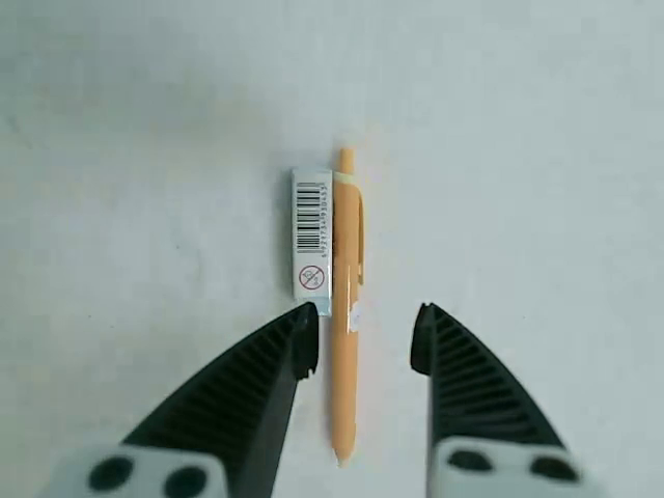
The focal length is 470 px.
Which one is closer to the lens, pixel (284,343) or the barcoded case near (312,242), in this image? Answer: Going with pixel (284,343).
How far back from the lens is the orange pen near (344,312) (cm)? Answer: Approximately 20.4 cm.
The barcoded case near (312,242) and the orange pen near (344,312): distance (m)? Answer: 0.034 m or so.
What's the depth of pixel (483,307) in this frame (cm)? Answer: Around 21.4 cm.
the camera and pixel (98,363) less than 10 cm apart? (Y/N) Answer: N
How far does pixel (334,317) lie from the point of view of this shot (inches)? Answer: Its depth is about 8.1 in.
